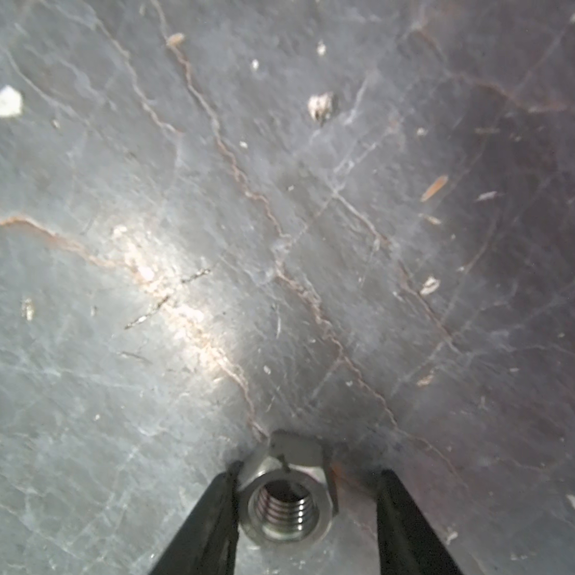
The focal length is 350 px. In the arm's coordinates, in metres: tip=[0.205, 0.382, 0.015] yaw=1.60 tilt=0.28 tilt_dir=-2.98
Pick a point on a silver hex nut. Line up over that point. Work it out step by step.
Silver hex nut: at (287, 500)
Where the gripper would land: (302, 498)
Offset right in the image ≈ -0.004 m
Offset up in the image ≈ -0.001 m
Image right, in the arm's axes = (cos(yaw), sin(yaw)) = (cos(1.60), sin(1.60)) = (-0.029, 1.000)
Image up, in the arm's axes = (-sin(yaw), cos(yaw)) = (-1.000, -0.029)
Move = offset right × image right + offset up × image up = -0.004 × (-0.029, 1.000) + (-0.001) × (-1.000, -0.029) = (0.001, -0.004) m
Target = tip + move = (0.205, 0.382) + (0.001, -0.004) = (0.206, 0.378) m
Distance to move = √(0.001² + (-0.004)²) = 0.004 m
Already lined up (within 0.02 m)? 0.004 < 0.02, so yes
